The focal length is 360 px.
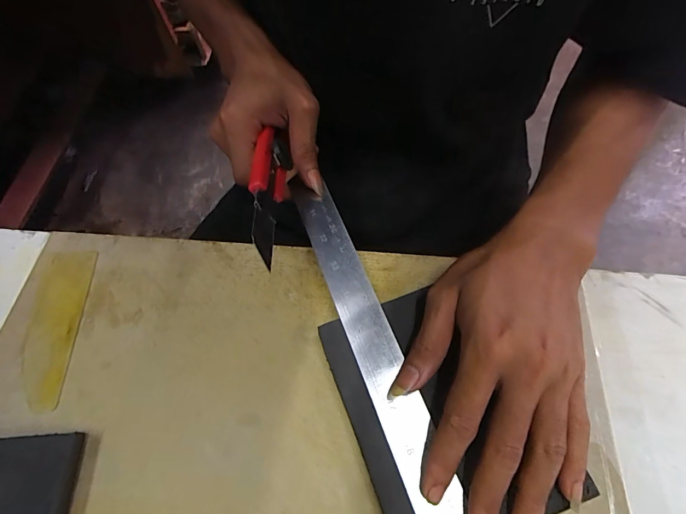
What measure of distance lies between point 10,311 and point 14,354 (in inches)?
1.55

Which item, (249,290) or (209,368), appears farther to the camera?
(249,290)

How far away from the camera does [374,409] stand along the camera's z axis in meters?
0.218

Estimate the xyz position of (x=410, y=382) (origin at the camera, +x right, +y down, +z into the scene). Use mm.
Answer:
(40, 74, 211)

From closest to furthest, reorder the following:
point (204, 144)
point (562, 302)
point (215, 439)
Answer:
1. point (562, 302)
2. point (215, 439)
3. point (204, 144)

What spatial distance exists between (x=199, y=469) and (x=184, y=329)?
0.311ft

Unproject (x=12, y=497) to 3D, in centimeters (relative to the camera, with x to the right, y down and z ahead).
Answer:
(-18.8, 13.6, 20.3)

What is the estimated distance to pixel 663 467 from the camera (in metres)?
0.220

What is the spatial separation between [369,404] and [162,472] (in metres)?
0.141

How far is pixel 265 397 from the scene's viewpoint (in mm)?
244

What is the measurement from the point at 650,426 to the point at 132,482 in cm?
33.5

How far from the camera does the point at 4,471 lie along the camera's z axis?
0.207 m

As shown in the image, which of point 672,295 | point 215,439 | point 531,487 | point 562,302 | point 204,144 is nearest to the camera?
point 531,487

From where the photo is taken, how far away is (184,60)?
3.367 feet

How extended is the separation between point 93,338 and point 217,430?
0.407 feet

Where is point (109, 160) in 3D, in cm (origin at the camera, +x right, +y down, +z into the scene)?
(-85.9, -35.5, 131.3)

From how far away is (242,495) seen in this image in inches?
8.71

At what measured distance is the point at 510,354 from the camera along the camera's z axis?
190mm

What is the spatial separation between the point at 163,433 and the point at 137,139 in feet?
4.559

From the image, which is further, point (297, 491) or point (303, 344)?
point (303, 344)

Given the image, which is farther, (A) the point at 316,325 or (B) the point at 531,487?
(A) the point at 316,325

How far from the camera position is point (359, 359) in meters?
0.231

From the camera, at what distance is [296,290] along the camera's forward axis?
279 millimetres
